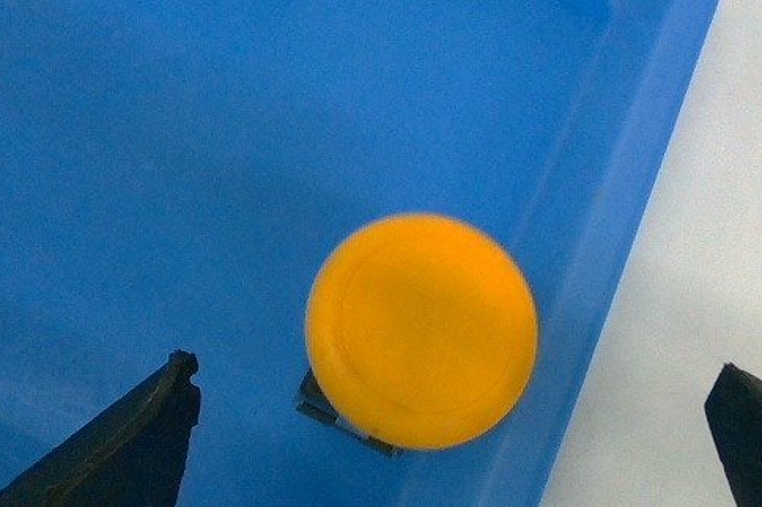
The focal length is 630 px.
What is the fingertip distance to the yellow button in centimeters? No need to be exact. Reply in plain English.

That's about 1 cm.

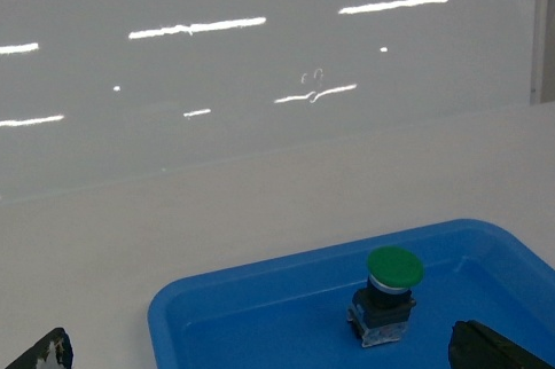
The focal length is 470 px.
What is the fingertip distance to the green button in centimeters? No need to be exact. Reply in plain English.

That's about 23 cm.

